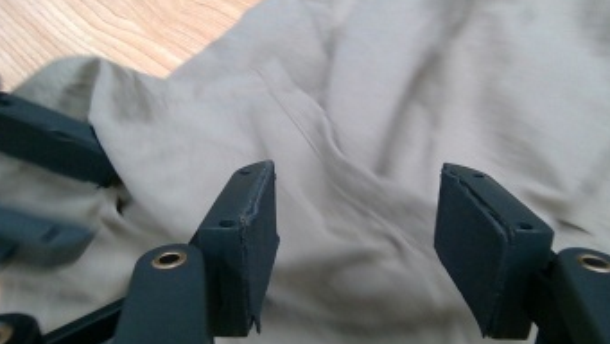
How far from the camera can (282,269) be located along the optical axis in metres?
0.16

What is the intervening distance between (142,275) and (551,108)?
0.24 meters

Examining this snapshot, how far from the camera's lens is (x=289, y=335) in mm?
153

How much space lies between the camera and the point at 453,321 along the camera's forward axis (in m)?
0.15

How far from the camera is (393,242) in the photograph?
0.565 feet

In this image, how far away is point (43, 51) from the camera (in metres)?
0.27

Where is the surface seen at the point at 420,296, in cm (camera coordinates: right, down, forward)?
(4.7, 5.1, 15.6)

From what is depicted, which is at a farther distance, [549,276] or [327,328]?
[327,328]

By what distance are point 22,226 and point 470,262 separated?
0.12 meters

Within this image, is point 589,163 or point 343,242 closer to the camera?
point 343,242

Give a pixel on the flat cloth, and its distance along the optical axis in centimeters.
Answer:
(487,74), 24.1 centimeters

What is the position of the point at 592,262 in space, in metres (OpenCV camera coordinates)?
(0.054, 0.017, 0.069)

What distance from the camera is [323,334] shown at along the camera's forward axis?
0.15 meters

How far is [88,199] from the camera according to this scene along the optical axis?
7.16 inches

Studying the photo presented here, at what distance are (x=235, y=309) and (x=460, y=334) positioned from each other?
10.8 centimetres

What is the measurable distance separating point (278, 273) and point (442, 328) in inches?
2.75

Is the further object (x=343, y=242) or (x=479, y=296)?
(x=343, y=242)

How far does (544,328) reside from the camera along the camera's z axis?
0.07m
